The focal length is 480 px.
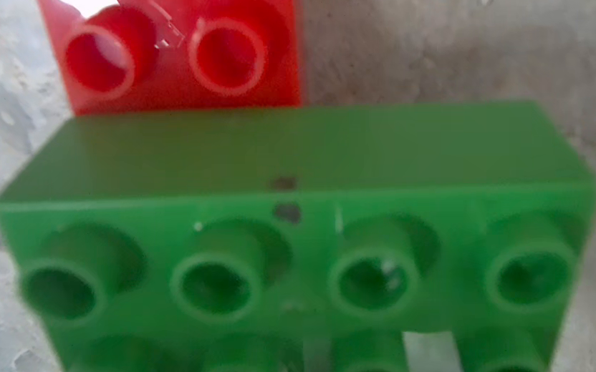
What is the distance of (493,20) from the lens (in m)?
0.077

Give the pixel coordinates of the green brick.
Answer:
[294, 179]

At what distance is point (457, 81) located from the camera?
83mm

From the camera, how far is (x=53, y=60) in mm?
86

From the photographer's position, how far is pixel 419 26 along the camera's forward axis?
78 millimetres

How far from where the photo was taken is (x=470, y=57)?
8.0cm

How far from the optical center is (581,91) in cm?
8.2

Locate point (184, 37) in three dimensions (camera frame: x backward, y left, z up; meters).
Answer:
(-0.063, 0.015, 0.018)

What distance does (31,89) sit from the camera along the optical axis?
0.294 feet

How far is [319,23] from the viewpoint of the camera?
0.258 feet

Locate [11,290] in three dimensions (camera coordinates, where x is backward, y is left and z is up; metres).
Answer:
(-0.118, 0.065, -0.021)

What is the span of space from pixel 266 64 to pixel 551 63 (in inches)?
2.05
